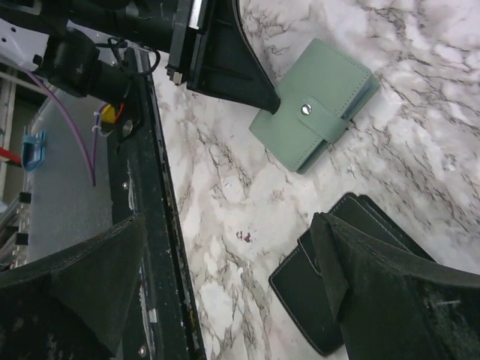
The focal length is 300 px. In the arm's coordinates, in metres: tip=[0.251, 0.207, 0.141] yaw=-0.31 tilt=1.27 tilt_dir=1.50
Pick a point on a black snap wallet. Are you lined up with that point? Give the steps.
Black snap wallet: pixel (295, 281)
Spot straight below the gripper: (329, 242)
Error right in the picture ≈ -0.023 m
Error up in the picture ≈ -0.030 m
Picture right, in the arm's axes = (cos(yaw), sin(yaw)) = (cos(-0.31), sin(-0.31)) = (0.952, -0.305)
Picture up, in the arm's axes = (-sin(yaw), cos(yaw)) = (0.305, 0.952)
Move = error right × picture right + error up × picture up = -0.023 × (0.952, -0.305) + (-0.030) × (0.305, 0.952) = (-0.031, -0.022) m
Goal = tip + move = (0.251, 0.207) + (-0.031, -0.022) = (0.220, 0.185) m
Distance to move = √((-0.031)² + (-0.022)²) = 0.038 m
Lined up (within 0.02 m)? 0.038 ≥ 0.02, so no
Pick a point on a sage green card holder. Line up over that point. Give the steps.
Sage green card holder: pixel (327, 86)
Spot straight below the gripper: (329, 242)
Error right in the picture ≈ 0.025 m
Error up in the picture ≈ 0.126 m
Picture right, in the arm's axes = (cos(yaw), sin(yaw)) = (cos(-0.31), sin(-0.31)) = (0.952, -0.305)
Picture up, in the arm's axes = (-sin(yaw), cos(yaw)) = (0.305, 0.952)
Move = error right × picture right + error up × picture up = 0.025 × (0.952, -0.305) + 0.126 × (0.305, 0.952) = (0.062, 0.112) m
Goal = tip + move = (0.251, 0.207) + (0.062, 0.112) = (0.313, 0.319) m
Distance to move = √(0.062² + 0.112²) = 0.128 m
Lined up before the move (within 0.02 m)? 0.128 ≥ 0.02, so no
